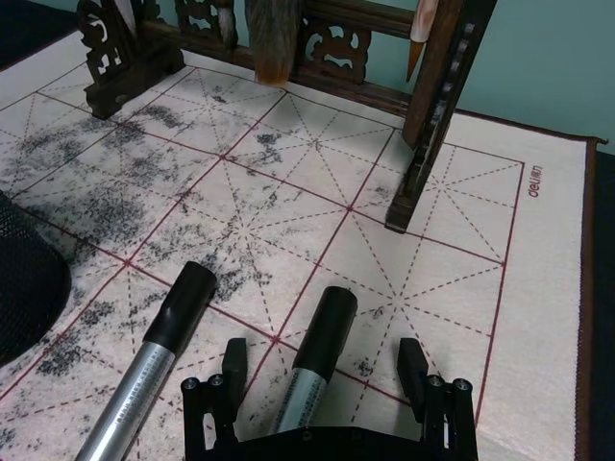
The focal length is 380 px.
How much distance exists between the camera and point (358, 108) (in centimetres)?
32.2

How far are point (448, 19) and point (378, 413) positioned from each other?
0.190 m

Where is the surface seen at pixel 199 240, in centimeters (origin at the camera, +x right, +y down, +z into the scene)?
(-6.4, 0.6, 23.1)

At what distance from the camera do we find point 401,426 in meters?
0.169

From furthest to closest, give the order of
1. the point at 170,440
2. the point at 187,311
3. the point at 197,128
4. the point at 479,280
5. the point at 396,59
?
the point at 396,59, the point at 197,128, the point at 479,280, the point at 187,311, the point at 170,440

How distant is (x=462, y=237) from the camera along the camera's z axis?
23.6 centimetres

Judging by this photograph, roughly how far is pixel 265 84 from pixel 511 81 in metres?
0.200

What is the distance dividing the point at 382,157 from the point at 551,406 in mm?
183

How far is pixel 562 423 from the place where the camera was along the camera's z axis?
0.168 metres

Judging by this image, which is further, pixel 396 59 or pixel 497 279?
pixel 396 59

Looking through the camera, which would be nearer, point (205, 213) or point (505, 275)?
point (505, 275)

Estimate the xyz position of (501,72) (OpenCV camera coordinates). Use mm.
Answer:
(155, -126, 298)

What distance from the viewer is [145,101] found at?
322 mm

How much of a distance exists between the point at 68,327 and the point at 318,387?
0.134 meters

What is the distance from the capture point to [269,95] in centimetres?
32.7

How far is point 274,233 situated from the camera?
0.769 feet

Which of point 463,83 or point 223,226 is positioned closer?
point 463,83

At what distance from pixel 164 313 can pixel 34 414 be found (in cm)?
7.1

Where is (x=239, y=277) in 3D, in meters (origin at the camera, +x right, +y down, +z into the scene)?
(-0.037, 0.027, 0.217)

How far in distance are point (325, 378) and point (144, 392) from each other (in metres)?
0.080

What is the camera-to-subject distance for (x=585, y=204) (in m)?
0.251

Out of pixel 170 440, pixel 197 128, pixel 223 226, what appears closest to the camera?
pixel 170 440

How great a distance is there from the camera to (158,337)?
178 mm
